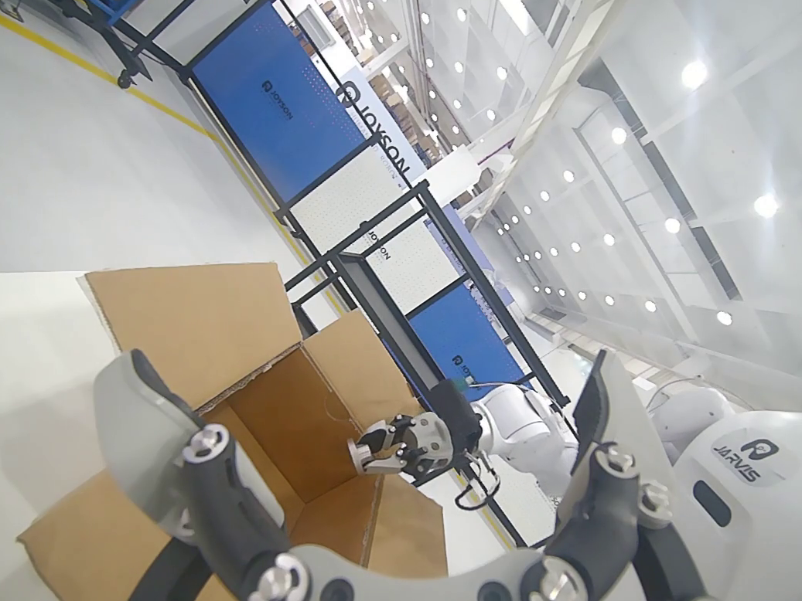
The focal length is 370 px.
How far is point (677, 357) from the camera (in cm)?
621.4
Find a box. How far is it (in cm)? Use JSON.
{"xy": [220, 335], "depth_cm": 34.5}
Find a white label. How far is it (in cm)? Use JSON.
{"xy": [749, 454], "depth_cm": 38.7}
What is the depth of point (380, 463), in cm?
47.0
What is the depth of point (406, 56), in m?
5.751
